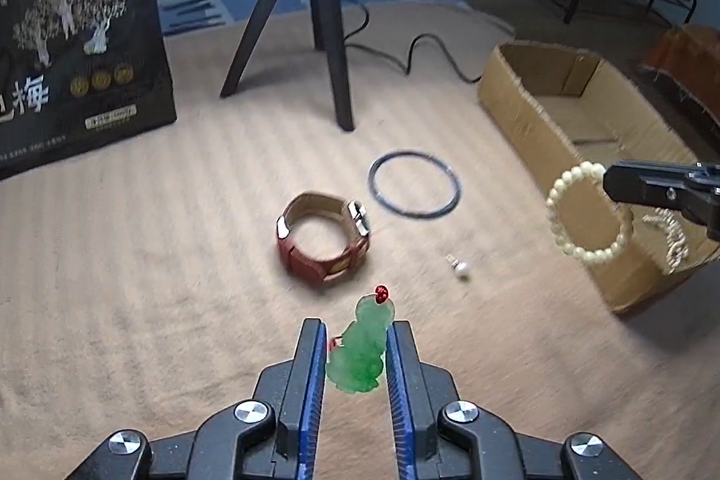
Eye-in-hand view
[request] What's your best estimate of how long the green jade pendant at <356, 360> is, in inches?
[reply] 1.3 inches
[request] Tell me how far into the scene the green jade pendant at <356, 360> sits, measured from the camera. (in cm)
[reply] 11.5 centimetres
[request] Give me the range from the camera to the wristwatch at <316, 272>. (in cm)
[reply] 24.7 centimetres
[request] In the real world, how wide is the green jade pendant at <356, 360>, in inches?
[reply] 0.5 inches
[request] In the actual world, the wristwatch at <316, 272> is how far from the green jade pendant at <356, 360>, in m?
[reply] 0.135 metres
